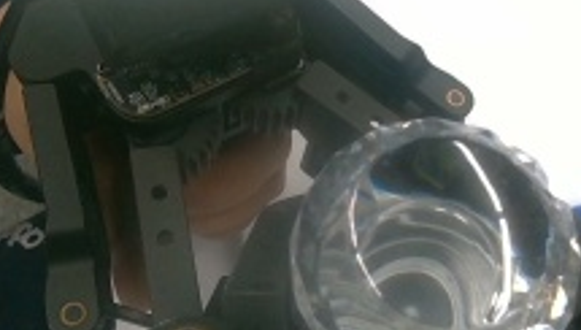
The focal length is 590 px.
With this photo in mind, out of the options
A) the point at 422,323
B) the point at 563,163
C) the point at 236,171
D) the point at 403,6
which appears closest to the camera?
the point at 422,323

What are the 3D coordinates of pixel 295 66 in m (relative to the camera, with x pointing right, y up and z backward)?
(0.002, 0.024, -0.147)

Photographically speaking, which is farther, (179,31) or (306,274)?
(179,31)

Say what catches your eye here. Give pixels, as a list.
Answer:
- clear faceted handle (439, 261)

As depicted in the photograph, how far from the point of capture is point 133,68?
5.33 inches

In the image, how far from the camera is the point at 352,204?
0.290ft

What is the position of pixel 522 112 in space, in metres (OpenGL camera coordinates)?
(0.119, 0.027, -0.292)

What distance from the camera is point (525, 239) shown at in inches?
3.12

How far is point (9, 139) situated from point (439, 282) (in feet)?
0.547

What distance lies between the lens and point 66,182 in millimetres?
132

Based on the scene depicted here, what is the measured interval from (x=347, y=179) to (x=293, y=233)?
12 millimetres

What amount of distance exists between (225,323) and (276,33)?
0.276 ft

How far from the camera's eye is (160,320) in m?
0.125

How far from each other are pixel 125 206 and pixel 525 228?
0.099 meters

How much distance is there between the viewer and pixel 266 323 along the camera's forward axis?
7.6 centimetres

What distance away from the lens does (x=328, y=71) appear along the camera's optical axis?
14.6 cm

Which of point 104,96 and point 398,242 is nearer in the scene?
point 398,242

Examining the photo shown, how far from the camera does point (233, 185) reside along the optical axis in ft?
0.600
